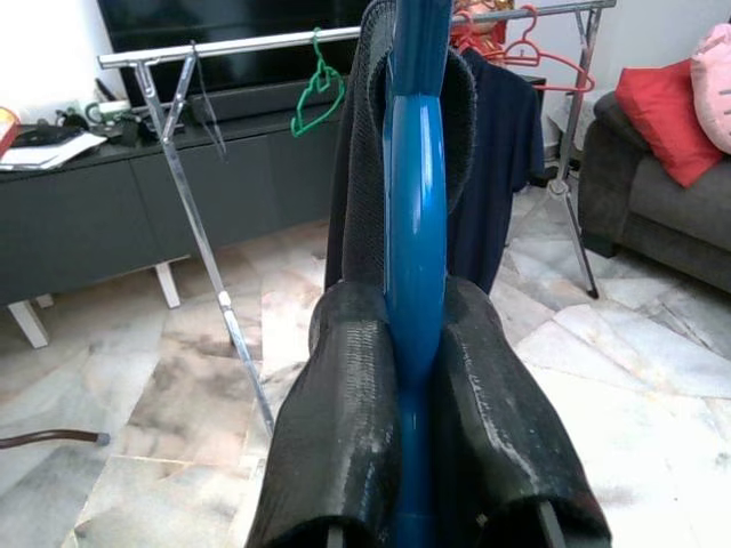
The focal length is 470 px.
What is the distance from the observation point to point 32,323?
1.286 meters

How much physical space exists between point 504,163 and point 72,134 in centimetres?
111.9

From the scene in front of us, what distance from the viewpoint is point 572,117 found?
132.4 centimetres

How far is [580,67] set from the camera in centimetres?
127.4

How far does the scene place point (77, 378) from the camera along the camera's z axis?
1.218 m

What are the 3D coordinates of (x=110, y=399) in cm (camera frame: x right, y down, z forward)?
(-65.8, 30.9, 115.3)

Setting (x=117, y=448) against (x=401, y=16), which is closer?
(x=401, y=16)

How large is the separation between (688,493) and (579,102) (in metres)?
1.005

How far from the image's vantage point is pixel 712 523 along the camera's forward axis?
866mm

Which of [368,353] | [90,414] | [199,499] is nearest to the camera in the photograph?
[368,353]

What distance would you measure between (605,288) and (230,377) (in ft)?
3.901

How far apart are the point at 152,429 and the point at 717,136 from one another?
1.602 m

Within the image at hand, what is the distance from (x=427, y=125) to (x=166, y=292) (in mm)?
1503

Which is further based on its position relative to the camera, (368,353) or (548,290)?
(548,290)

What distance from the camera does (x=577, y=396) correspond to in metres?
1.114

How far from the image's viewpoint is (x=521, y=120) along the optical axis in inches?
40.14

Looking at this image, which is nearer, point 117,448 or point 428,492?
point 428,492

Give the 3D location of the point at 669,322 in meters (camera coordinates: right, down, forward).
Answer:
(0.877, 0.132, 1.323)

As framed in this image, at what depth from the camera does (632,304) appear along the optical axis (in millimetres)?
1404

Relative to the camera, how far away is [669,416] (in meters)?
1.059

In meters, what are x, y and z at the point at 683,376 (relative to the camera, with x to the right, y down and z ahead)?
(0.801, 0.252, 1.156)

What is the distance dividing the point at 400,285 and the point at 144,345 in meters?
1.425

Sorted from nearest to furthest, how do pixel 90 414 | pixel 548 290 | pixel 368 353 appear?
pixel 368 353 → pixel 90 414 → pixel 548 290
